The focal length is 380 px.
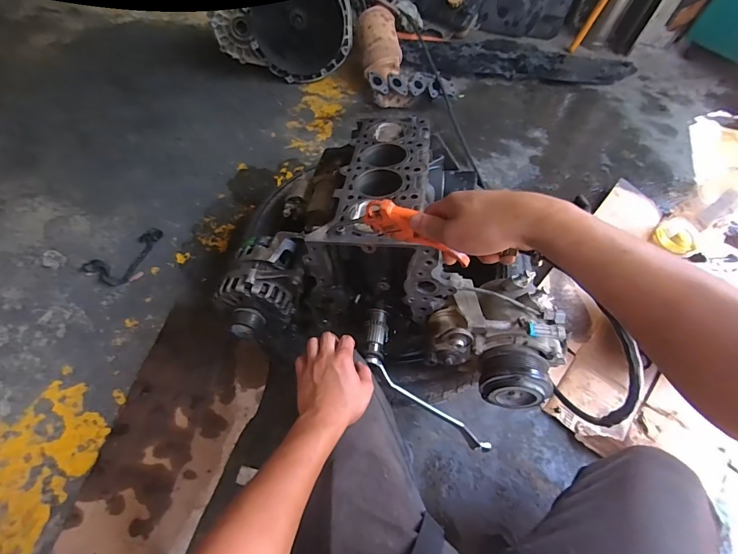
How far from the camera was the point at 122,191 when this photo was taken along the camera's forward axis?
104.9 centimetres

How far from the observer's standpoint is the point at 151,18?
156.9cm

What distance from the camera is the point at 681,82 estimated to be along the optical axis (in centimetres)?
160.8

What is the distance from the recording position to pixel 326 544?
40.5 cm

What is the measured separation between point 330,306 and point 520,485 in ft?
1.686

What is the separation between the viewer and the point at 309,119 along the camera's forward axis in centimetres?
128.4

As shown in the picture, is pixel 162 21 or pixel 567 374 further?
pixel 162 21

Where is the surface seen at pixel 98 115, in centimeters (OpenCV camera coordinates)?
(-84.3, -50.1, 117.9)

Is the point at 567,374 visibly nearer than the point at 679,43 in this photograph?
Yes

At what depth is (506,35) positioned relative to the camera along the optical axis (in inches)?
66.80

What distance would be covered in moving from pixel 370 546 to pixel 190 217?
2.964 feet

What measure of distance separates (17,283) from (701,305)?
48.81 inches

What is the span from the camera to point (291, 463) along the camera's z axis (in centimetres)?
38.3

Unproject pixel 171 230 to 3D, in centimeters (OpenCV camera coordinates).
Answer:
(-51.7, -12.2, 99.1)

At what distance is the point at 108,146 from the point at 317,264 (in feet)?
3.194

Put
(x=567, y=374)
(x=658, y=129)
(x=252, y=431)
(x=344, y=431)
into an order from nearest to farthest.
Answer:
(x=344, y=431) → (x=252, y=431) → (x=567, y=374) → (x=658, y=129)

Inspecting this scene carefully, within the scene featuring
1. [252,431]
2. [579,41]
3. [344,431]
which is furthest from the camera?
[579,41]

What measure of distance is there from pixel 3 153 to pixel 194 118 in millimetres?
550

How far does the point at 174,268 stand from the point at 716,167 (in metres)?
1.657

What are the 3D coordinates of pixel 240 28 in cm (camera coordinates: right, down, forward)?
(-42.2, -81.4, 126.0)

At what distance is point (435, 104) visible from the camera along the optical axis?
135.8 centimetres

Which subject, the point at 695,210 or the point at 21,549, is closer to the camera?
the point at 21,549

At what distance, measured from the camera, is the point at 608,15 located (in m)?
1.574
